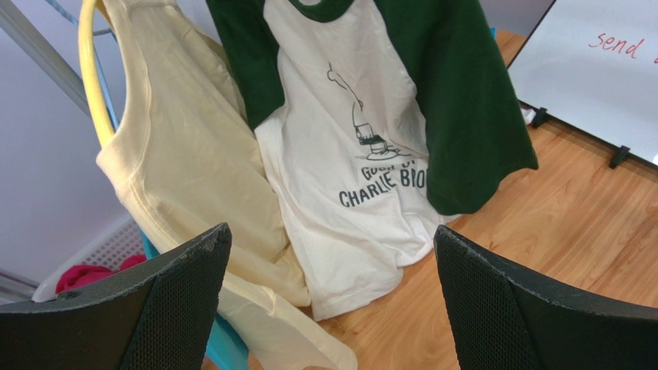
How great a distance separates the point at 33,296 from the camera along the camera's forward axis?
624mm

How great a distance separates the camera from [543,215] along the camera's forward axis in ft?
1.859

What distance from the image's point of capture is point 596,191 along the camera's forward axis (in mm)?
565

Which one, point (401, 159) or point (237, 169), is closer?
point (237, 169)

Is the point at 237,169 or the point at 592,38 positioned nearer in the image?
the point at 237,169

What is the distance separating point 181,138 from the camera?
341mm

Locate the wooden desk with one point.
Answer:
(596, 233)

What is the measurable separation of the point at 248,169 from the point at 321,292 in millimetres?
223

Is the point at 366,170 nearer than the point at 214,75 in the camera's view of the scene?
No

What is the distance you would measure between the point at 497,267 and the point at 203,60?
459 millimetres

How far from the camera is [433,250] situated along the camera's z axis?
0.583 metres

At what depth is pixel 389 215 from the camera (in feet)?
1.843

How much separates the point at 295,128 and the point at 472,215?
13.42 inches

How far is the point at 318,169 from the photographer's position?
1.772ft

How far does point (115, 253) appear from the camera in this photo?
27.20 inches

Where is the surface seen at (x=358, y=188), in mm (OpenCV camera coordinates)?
(46, 6, 546)

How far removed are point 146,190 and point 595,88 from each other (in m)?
0.717

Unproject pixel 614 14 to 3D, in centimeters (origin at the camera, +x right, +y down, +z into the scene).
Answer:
(49.6, -29.8, 59.2)
